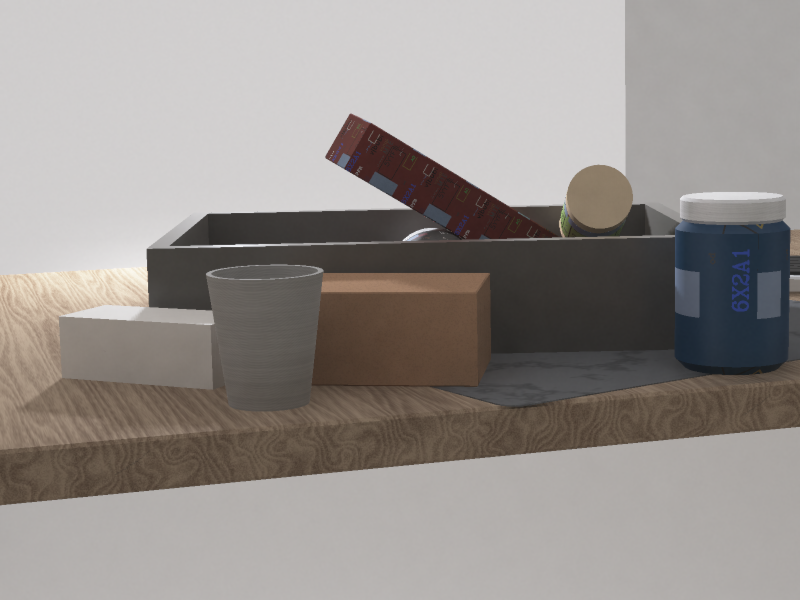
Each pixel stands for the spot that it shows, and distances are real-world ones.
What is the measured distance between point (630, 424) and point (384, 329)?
0.510 feet

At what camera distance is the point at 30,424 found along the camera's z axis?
2.879ft

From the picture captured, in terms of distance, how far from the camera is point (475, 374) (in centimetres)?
94.8

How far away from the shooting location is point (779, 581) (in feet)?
9.936

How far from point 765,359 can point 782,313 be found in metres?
0.030

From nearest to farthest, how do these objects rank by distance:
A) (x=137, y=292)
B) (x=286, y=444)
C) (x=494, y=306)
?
1. (x=286, y=444)
2. (x=494, y=306)
3. (x=137, y=292)

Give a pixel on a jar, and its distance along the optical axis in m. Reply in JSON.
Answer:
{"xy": [732, 283], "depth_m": 0.954}

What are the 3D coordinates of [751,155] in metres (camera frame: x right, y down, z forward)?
(1.242, -0.511, 5.630)

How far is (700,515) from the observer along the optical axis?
11.409ft

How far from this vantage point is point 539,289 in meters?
1.051

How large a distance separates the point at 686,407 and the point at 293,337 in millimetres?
235

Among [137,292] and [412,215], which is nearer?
[412,215]

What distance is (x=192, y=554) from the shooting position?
327.6 cm

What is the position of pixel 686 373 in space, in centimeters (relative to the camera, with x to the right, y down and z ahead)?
(17.6, 4.5, 97.6)

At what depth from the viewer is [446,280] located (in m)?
0.994

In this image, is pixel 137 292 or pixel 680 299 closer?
pixel 680 299

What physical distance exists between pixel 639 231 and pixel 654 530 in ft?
7.142

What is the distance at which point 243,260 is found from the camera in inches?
41.20

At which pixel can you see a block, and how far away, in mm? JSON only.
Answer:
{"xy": [141, 346], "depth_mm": 979}
